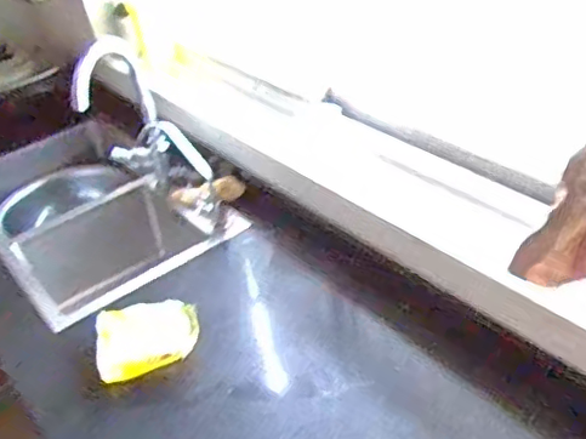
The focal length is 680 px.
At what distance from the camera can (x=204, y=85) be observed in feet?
5.332

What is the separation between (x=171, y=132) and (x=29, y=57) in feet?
2.595

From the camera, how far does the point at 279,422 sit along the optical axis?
102.5 cm

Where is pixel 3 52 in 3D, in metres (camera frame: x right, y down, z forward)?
(-0.738, -0.424, 1.732)

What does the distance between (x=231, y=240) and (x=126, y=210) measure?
0.308m

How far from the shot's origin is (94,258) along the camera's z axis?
1.517 m

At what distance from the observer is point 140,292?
1.233 meters

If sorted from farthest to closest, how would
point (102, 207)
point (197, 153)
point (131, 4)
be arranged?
point (131, 4)
point (102, 207)
point (197, 153)

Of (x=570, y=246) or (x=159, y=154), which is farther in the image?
(x=159, y=154)

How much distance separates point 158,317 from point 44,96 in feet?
3.888

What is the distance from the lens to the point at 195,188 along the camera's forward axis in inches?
54.35

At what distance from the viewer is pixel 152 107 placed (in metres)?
1.316

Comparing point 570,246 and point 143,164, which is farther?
point 143,164

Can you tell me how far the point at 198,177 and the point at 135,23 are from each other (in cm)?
49.4

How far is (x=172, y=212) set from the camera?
4.904 feet

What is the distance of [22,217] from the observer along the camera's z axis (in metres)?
1.584

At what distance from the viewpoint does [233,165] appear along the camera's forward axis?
4.486 ft

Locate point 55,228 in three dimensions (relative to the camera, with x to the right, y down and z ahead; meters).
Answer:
(-0.501, 0.019, 1.435)

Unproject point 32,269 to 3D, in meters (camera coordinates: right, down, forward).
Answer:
(-0.547, 0.106, 1.427)

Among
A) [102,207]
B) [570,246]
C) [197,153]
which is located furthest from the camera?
[102,207]

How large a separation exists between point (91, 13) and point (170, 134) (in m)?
0.488

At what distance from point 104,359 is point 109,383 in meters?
0.039
